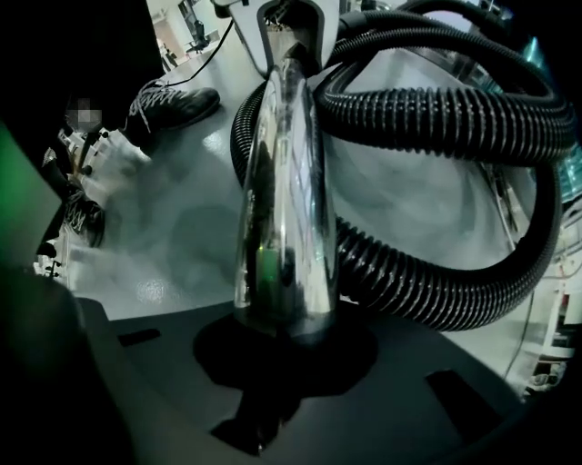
- 3D distance between the spot at (212, 115) and the spot at (188, 265) (centimeters): 28
- the spot at (188, 265) z distance from camera (centimeters): 14
- camera range to the spot at (212, 115) (centimeters): 21
